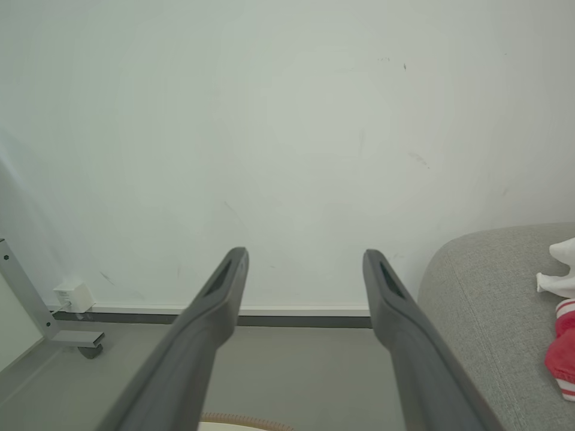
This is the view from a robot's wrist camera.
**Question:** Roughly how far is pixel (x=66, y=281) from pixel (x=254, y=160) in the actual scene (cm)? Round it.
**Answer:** 80 centimeters

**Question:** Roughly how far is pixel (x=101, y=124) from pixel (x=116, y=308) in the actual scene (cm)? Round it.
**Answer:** 58 centimeters

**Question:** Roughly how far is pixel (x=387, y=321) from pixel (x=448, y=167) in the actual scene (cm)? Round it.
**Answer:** 56 centimeters

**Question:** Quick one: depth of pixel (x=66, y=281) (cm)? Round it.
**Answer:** 97 centimeters

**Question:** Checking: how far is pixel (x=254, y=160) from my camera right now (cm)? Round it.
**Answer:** 65 centimeters

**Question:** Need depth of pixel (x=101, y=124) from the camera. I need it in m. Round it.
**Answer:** 0.71 meters

